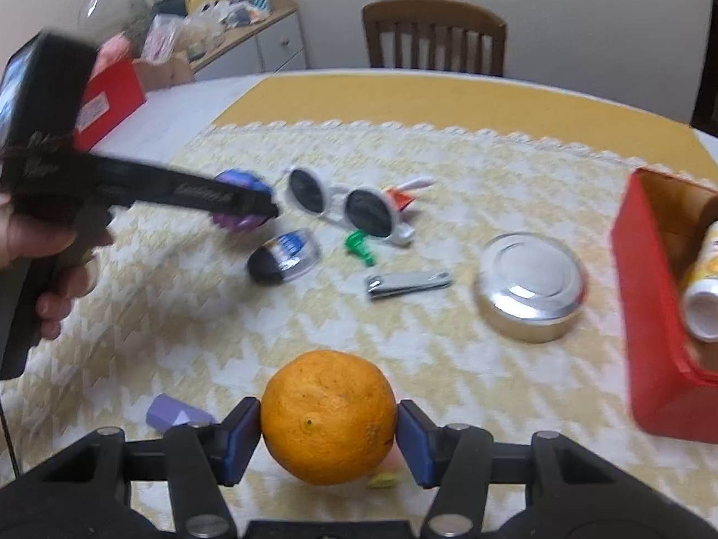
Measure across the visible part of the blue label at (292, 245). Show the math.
Real span ~ 2.5 cm
Opposite edges: (274, 258), (303, 238)
Span in the image = sqrt((303 - 274)**2 + (258 - 238)**2) = 35 px
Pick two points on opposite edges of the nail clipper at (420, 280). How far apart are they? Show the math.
Real span ~ 5.9 cm
Opposite edges: (365, 289), (451, 276)
Span in the image = sqrt((451 - 365)**2 + (289 - 276)**2) = 87 px
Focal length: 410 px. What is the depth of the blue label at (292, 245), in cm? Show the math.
Depth = focal length * real span / span in the image = 410 * 2.5 / 35 = 29.3 cm
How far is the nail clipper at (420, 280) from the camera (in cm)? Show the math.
Depth = focal length * real span / span in the image = 410 * 5.9 / 87 = 27.8 cm
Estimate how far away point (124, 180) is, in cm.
16.7
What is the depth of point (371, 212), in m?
0.291
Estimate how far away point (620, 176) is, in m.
0.322
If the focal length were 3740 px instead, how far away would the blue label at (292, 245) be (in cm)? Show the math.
Depth = focal length * real span / span in the image = 3740 * 2.5 / 35 = 267.1 cm
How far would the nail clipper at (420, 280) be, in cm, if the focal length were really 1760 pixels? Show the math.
Depth = focal length * real span / span in the image = 1760 * 5.9 / 87 = 119.4 cm
